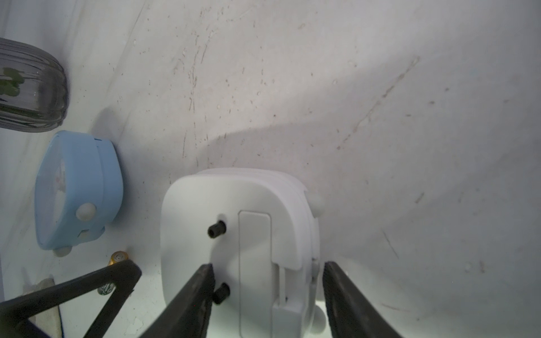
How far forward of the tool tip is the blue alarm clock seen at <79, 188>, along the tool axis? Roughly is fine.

~0.07 meters

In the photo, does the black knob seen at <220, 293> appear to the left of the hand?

yes

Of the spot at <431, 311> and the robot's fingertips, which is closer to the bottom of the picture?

the spot at <431, 311>

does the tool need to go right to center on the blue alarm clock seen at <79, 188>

no

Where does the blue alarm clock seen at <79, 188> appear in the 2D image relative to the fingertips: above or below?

above

